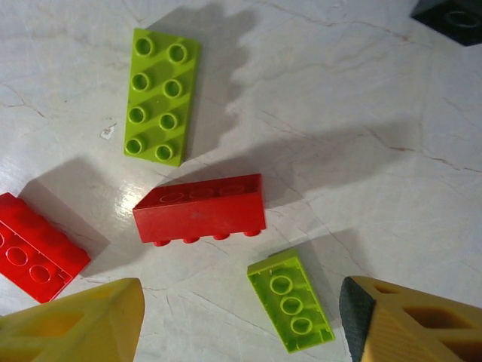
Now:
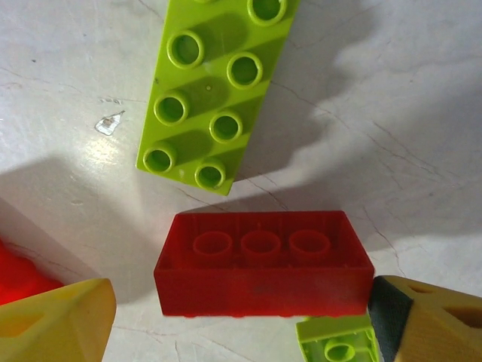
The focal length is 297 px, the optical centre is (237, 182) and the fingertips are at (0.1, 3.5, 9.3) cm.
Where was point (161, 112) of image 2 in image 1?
[132, 118]
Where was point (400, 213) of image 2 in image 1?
[300, 171]
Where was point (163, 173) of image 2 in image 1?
[137, 154]
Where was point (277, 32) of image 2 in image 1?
[187, 66]
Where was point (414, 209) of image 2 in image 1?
[309, 167]
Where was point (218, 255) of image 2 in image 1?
[174, 200]
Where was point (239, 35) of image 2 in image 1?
[169, 71]
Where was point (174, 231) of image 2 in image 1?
[150, 194]
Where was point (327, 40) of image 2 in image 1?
[223, 67]
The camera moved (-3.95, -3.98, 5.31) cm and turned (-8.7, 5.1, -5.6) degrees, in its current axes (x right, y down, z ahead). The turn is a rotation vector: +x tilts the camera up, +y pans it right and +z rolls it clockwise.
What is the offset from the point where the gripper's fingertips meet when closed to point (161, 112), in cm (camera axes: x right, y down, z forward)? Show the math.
Same point in image 1: (132, 118)
Lens distortion: small
Without the rotation = (132, 118) rotated by (8.7, -5.1, 5.6) degrees = (105, 53)
Parallax in y = 53 - 112 = -59 px
Pixels from centre = 53 - 182 = -129 px
Depth = (focal length * move down - pixels from centre * move ahead) / parallax = (297 * (-3.98) - (-129) * 5.31) / (-59) = (-1182.06 - (-684.99)) / (-59) = -497.07 / (-59) = 8.4 cm
Right of the camera = (x - centre x) * depth / focal length = (161 - 237) * 8.4 / 297 = -2.1 cm
Down from the camera = (y - centre y) * depth / focal length = (112 - 182) * 8.4 / 297 = -2.0 cm
From the fingertips = (right, down, depth) - fingertips = (-2.1, -2.0, 8.4) - (0.1, 3.5, 9.3) = (-2.2, -5.5, -0.9) cm
Between the fingers? no
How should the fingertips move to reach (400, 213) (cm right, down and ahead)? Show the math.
Same point in image 1: (300, 171)
Lens distortion: small
Without the rotation = (300, 171) rotated by (8.7, -5.1, 5.6) degrees = (277, 131)
Parallax in x = 277 - 400 = -123 px
Pixels from centre = 277 - 237 = 40 px
Depth = (focal length * move right - pixels from centre * move ahead) / parallax = (297 * (-3.95) - 40 * 5.31) / (-123) = (-1173.15 - 212.4) / (-123) = -1385.55 / (-123) = 11.3 cm
Right of the camera = (x - centre x) * depth / focal length = (400 - 237) * 11.3 / 297 = 6.2 cm
Down from the camera = (y - centre y) * depth / focal length = (213 - 182) * 11.3 / 297 = 1.2 cm
From the fingertips = (right, down, depth) - fingertips = (6.2, 1.2, 11.3) - (0.1, 3.5, 9.3) = (6.1, -2.3, 2.0) cm
Between the fingers? no
